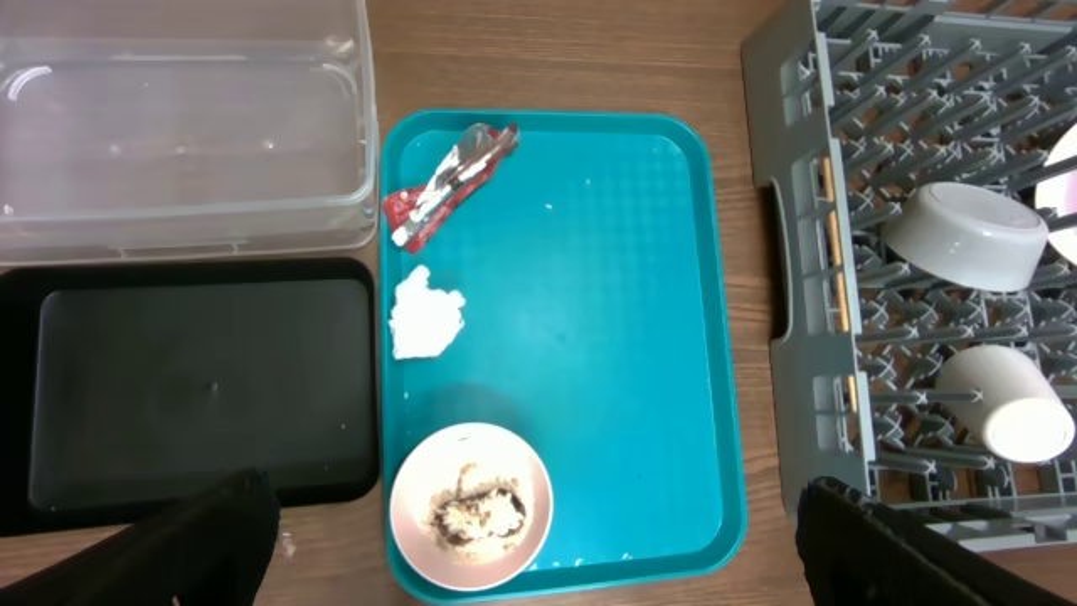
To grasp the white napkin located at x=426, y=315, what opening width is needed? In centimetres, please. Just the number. 5.6
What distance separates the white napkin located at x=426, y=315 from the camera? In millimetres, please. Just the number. 441
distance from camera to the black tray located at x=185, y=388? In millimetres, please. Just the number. 428
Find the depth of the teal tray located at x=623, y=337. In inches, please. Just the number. 19.4
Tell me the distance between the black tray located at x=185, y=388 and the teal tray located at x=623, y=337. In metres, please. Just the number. 0.362
